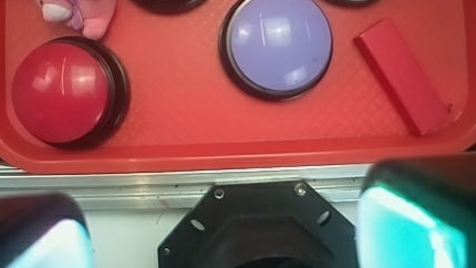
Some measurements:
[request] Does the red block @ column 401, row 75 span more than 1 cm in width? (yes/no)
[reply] Yes.
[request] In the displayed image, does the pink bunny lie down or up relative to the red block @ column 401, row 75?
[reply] Up.
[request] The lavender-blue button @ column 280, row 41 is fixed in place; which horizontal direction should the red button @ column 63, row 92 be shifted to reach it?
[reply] Right.
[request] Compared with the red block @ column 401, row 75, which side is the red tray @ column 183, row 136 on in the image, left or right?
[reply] Left.
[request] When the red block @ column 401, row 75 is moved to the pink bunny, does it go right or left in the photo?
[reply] Left.
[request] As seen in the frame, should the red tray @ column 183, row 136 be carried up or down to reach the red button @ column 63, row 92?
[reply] Up.
